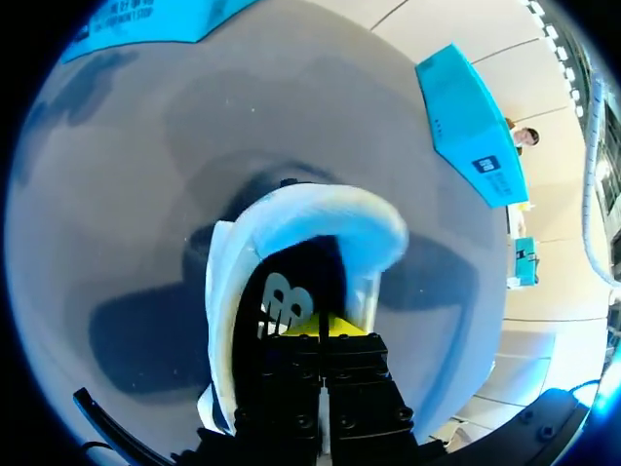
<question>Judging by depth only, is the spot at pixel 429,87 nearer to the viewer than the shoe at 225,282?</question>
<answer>No.</answer>
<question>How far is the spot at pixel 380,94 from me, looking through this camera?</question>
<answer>About 25.5 cm.</answer>
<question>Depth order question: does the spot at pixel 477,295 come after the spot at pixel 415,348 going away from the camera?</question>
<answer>Yes.</answer>
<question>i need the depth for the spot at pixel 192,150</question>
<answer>About 14.1 cm.</answer>
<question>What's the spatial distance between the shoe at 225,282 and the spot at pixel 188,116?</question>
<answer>About 16.4 cm.</answer>
